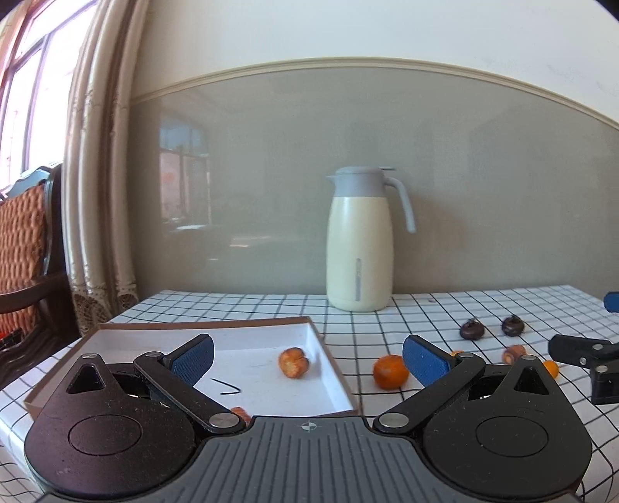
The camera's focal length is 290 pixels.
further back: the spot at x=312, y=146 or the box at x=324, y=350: The spot at x=312, y=146.
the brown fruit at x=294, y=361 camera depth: 13 inches.
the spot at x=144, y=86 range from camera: 25 inches.
